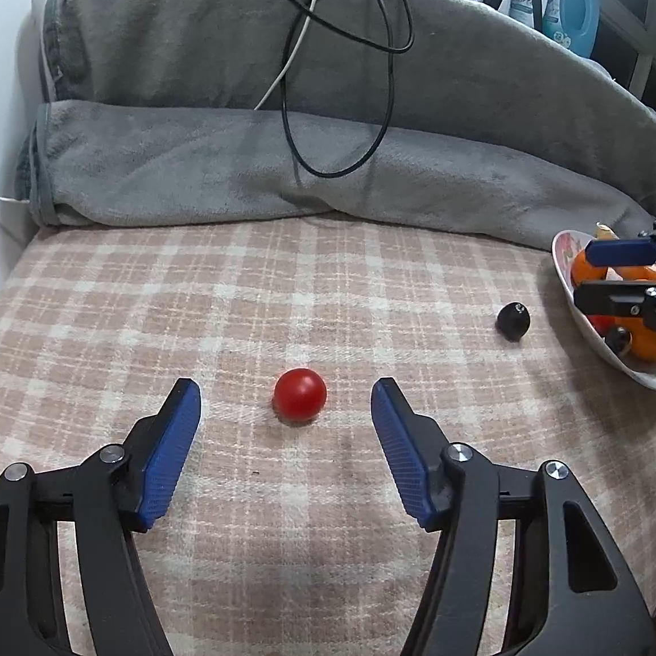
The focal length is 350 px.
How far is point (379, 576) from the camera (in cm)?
11.1
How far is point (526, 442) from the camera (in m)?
0.157
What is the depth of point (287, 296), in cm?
21.8
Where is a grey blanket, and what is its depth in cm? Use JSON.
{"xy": [289, 169], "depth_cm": 24.8}
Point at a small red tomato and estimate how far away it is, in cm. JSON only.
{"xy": [300, 395], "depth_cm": 15.6}
